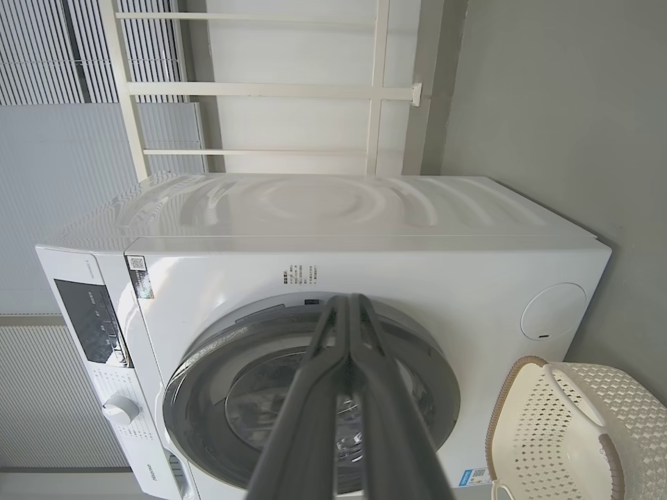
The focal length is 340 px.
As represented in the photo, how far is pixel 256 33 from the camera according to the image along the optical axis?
102.6 cm

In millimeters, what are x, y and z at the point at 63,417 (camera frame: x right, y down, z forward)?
(-1413, 875, 1744)

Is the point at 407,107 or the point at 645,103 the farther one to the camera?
the point at 407,107

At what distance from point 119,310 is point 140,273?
0.067m

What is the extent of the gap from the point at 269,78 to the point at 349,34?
285mm

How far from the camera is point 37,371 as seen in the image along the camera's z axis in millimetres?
1600

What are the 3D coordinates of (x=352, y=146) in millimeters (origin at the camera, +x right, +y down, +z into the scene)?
(66, -362, 1199)

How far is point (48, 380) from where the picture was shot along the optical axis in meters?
1.626

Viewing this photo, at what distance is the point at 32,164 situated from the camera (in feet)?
3.876

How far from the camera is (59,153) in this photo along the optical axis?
1.174m

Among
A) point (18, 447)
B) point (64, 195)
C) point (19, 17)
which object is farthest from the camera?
point (18, 447)

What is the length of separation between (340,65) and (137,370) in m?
1.013

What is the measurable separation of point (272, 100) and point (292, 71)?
112 mm

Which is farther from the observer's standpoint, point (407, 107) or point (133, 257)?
point (407, 107)

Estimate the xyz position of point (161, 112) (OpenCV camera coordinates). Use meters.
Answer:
(-0.572, -0.456, 1.126)

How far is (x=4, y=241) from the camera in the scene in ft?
4.248

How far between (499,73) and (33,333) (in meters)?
2.038

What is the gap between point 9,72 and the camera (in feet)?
3.480

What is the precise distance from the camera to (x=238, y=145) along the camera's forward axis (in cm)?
118.3

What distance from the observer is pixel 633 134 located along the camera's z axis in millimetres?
454

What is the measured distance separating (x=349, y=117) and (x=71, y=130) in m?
0.953

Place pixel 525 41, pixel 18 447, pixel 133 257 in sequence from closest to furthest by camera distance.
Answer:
pixel 133 257, pixel 525 41, pixel 18 447

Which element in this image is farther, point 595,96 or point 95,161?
point 95,161
